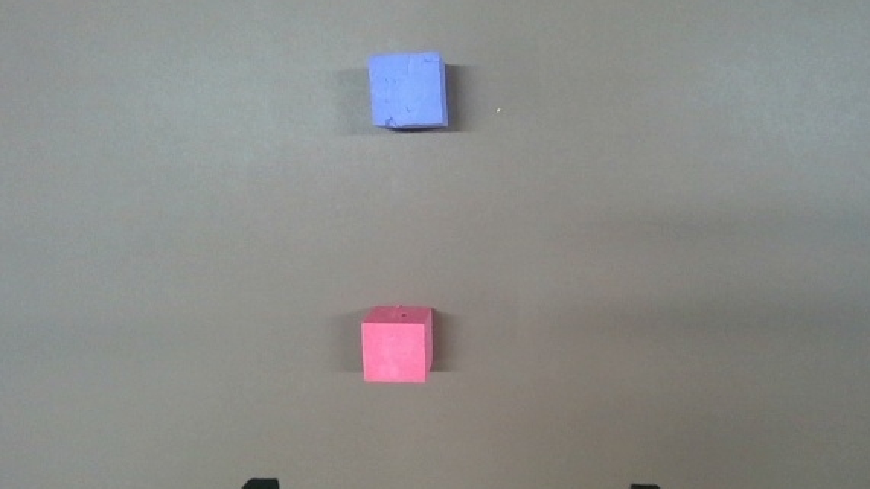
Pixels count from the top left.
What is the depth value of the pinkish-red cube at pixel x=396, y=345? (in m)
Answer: The camera is 0.557 m from the pinkish-red cube at pixel x=396, y=345.
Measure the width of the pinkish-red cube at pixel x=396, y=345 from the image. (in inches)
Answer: That'd be about 2.7 in.
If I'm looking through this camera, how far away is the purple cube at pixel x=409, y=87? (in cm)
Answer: 50.1 cm from the camera.
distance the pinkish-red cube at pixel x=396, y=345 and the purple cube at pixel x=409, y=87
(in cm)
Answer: About 23.1 cm.
